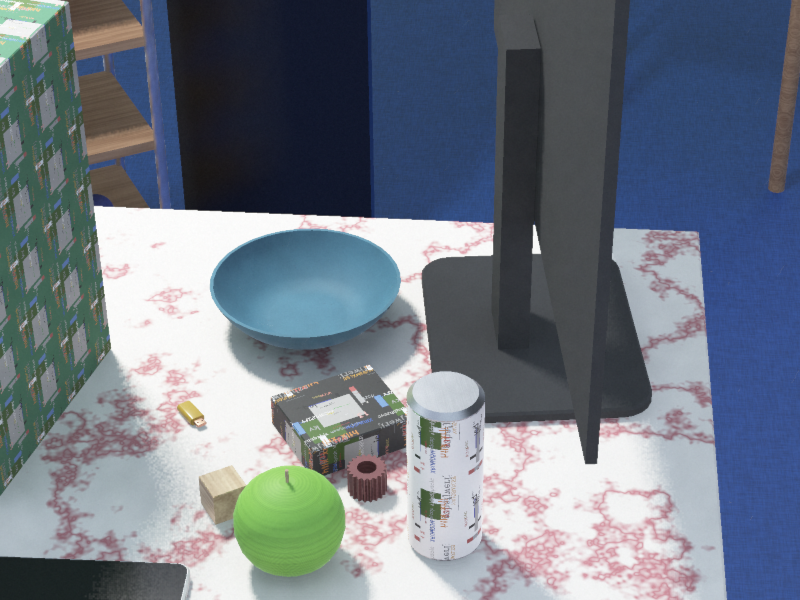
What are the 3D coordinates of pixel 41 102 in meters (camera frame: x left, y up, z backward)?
(0.255, 0.141, -1.314)

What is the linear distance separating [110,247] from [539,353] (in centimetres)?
40.6

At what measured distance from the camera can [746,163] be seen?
3.280 metres

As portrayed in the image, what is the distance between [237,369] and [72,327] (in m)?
0.139

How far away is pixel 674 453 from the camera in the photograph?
139.5 centimetres

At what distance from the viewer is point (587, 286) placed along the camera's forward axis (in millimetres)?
1151

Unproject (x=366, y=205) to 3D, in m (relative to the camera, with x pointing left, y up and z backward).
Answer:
(0.053, 0.148, -2.895)

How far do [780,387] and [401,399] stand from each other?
1.423 m

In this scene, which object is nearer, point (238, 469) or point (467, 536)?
point (467, 536)

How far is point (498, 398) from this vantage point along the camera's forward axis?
143.5 centimetres

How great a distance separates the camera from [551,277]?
1.332 meters

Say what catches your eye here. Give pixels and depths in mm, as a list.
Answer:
- gear (367,478): 1342 mm
- can (445,465): 1245 mm

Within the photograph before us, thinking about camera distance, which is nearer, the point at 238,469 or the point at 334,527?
the point at 334,527

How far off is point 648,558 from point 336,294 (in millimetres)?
393

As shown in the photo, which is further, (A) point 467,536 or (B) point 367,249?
(B) point 367,249

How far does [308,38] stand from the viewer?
273.5 cm

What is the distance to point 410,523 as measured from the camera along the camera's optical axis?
129.7cm

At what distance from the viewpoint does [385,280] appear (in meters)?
1.538
